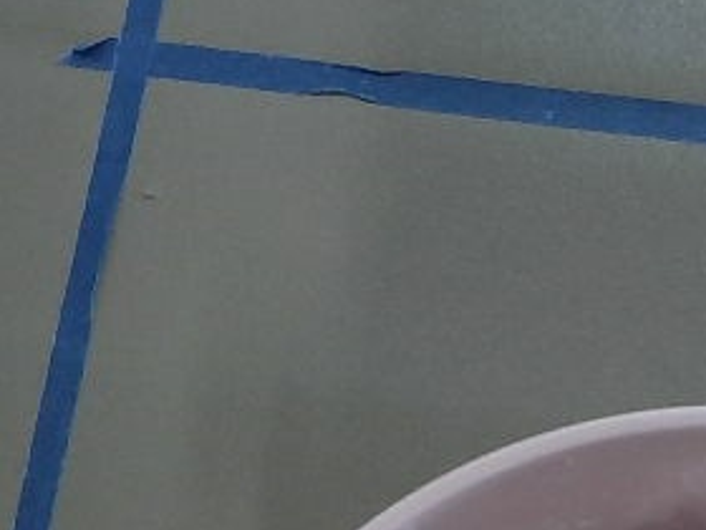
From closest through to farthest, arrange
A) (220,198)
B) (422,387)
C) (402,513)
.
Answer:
1. (402,513)
2. (422,387)
3. (220,198)

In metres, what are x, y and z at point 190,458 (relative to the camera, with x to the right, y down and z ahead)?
(-0.042, 0.050, 0.303)

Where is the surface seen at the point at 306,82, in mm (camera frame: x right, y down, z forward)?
(-12, -49, 319)

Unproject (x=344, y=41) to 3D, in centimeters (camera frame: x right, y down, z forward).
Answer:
(-0.2, -6.0, 31.9)

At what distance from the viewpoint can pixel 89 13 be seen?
334 millimetres

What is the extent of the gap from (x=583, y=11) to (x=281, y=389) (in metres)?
0.127

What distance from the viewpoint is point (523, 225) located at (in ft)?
0.984

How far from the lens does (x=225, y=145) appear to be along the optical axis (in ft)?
1.047

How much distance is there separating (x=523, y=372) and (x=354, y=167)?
70 millimetres

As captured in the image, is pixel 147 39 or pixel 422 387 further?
pixel 147 39

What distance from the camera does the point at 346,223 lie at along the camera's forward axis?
1.012ft

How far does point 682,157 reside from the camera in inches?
11.66

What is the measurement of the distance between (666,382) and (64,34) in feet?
0.620

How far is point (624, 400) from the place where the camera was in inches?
11.26

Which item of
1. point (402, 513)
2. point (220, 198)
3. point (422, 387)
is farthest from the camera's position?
point (220, 198)

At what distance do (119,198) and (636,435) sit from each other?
178 millimetres

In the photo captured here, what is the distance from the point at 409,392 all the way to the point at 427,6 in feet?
0.340

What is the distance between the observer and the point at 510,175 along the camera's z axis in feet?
0.995

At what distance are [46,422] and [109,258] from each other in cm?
4.6

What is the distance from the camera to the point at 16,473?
12.23 inches

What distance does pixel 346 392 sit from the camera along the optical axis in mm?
299
